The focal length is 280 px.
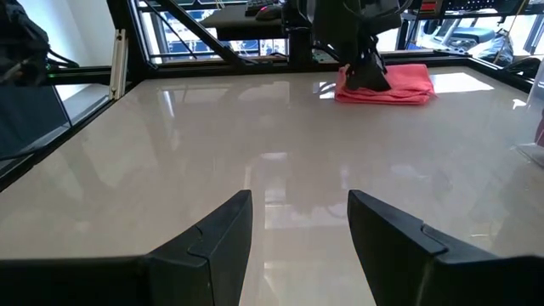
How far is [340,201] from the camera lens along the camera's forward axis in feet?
0.872

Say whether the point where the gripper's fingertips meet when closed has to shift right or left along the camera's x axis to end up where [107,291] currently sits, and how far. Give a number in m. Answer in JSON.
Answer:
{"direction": "left", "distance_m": 0.034}

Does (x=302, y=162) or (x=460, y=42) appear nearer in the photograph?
(x=302, y=162)

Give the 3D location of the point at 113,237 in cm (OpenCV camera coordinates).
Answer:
(-13.8, 6.9, 23.6)

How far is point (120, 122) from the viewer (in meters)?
0.425

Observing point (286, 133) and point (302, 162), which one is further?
point (286, 133)

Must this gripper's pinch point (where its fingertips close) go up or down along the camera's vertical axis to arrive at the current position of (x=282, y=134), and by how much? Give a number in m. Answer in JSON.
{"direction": "up", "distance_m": 0.046}

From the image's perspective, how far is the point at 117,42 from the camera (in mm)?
534

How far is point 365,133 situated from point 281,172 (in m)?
0.138

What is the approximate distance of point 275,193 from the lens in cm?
27.8

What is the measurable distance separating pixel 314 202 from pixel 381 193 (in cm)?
6.7

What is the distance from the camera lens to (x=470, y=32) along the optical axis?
2795 mm

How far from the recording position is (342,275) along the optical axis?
201mm

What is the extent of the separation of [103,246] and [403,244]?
0.240 m

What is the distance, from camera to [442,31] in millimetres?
3045

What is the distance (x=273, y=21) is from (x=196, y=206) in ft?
2.427

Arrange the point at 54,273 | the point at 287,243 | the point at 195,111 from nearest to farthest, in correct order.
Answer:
1. the point at 54,273
2. the point at 287,243
3. the point at 195,111

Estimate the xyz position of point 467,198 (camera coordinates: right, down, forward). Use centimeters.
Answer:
(17.9, 4.0, 26.3)

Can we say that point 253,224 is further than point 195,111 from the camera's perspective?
No

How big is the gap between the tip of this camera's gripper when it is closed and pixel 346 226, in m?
0.145

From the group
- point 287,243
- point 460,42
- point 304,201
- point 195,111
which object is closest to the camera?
point 287,243

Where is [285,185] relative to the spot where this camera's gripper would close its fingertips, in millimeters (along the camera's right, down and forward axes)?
(-3, 12, 178)

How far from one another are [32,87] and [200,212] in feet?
1.966

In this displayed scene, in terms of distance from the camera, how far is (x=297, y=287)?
19.4 centimetres

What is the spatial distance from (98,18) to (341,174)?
123.54 inches

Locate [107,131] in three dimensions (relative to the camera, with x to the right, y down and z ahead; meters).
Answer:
(-0.245, -0.035, 0.404)

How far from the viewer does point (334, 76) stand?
0.582m
